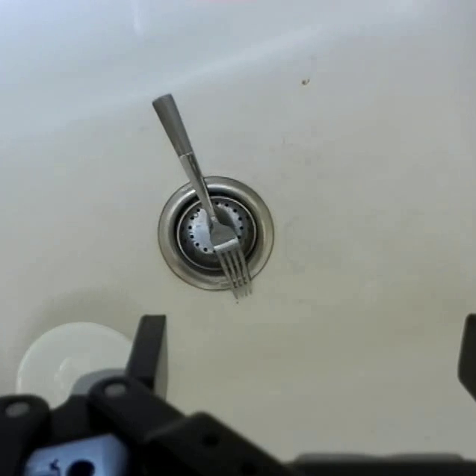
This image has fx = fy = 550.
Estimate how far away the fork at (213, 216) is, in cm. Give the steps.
Actual span ~ 20.7 cm
Edge pixels: (162, 95), (247, 295)
Apparent span = sqrt((247 - 162)**2 + (295 - 95)**2) = 217 px
Distance = focal length * actual span / apparent span = 550 * 20.7 / 217 = 52.5 cm
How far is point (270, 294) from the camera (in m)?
0.544
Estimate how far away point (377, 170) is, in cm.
50.4
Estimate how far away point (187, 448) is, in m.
0.090
